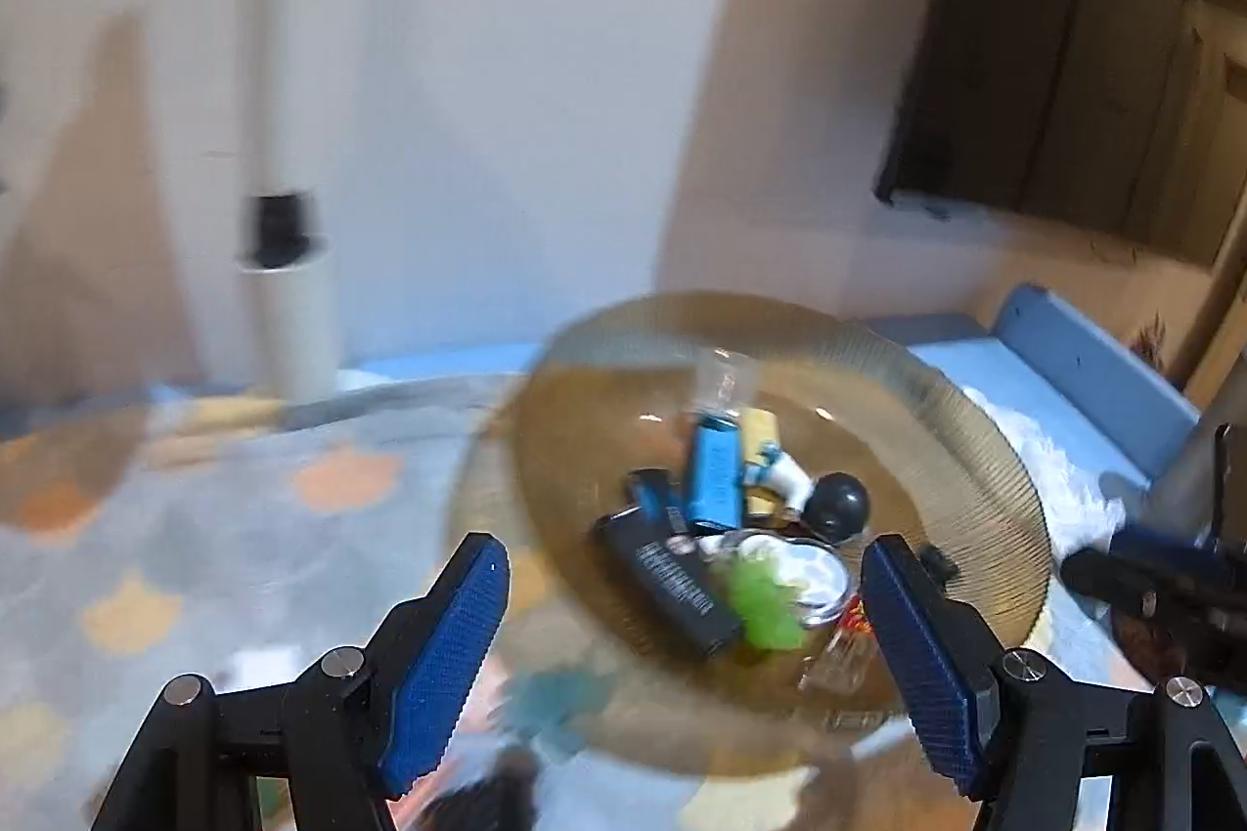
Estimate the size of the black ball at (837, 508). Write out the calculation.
Actual span ≈ 3.8 cm
Endpoints: (822, 541), (854, 476)
Span in the image = √((854 - 822)² + (541 - 476)²) = 72 px
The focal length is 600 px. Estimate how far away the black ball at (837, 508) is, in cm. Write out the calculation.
Depth = focal length · actual span / span in the image = 600 · 3.8 / 72 = 31.7 cm
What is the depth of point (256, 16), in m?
0.213
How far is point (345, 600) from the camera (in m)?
0.218
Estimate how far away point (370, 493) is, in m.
0.260
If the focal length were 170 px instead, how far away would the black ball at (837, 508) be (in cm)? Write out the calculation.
Depth = focal length · actual span / span in the image = 170 · 3.8 / 72 = 9.0 cm
